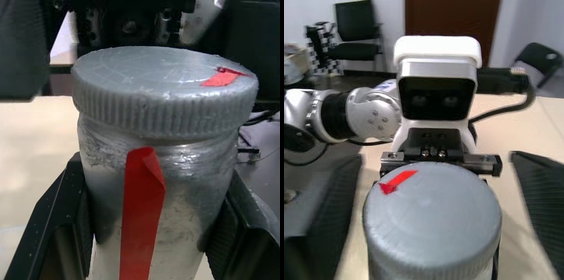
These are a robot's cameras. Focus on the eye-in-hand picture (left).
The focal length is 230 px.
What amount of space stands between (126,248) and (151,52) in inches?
2.33

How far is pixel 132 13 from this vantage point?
100 mm

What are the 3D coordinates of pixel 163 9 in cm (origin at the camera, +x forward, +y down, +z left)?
(9.9, -5.6, -1.0)

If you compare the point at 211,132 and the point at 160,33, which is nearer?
the point at 211,132

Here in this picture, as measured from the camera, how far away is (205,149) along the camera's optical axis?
5.6cm

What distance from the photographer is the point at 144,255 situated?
0.064 metres

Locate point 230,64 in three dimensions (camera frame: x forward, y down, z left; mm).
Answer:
(67, -22, -26)

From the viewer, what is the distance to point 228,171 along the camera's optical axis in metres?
0.062

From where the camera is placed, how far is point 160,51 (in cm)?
7.5

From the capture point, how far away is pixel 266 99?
0.209 ft

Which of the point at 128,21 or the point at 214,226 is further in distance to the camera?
the point at 128,21

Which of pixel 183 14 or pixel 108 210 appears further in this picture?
pixel 183 14

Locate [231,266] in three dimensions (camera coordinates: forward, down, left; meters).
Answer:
(0.064, 0.035, -0.025)

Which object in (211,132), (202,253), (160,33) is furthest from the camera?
(160,33)

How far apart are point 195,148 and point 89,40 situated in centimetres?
7.8

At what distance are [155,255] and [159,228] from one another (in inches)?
0.42

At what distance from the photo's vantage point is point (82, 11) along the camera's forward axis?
0.315 feet

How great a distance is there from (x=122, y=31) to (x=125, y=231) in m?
0.085

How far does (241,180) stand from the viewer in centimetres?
7.2

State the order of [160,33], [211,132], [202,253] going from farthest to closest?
[160,33] > [202,253] > [211,132]

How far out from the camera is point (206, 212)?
0.063m

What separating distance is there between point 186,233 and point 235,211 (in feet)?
0.047
